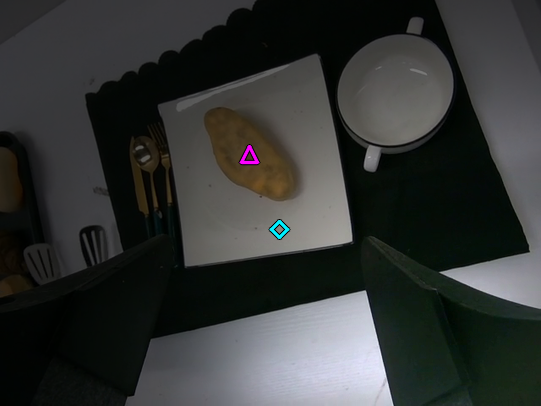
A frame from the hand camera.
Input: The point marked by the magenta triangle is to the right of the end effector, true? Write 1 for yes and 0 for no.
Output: 0
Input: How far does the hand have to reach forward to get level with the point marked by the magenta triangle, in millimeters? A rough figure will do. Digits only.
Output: 188
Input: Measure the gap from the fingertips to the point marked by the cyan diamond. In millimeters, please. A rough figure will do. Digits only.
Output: 234
